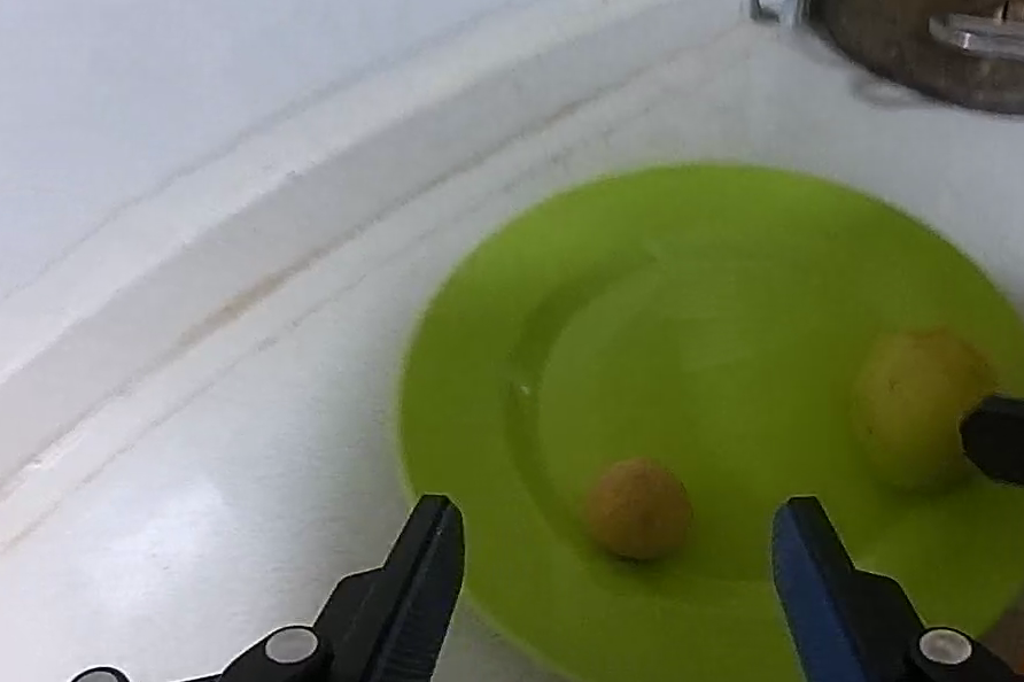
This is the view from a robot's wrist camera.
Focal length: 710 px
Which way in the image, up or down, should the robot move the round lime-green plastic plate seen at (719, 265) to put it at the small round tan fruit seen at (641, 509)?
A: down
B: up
A
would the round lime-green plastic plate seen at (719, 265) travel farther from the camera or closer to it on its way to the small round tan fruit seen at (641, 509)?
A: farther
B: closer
B
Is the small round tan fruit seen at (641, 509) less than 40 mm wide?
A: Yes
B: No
A
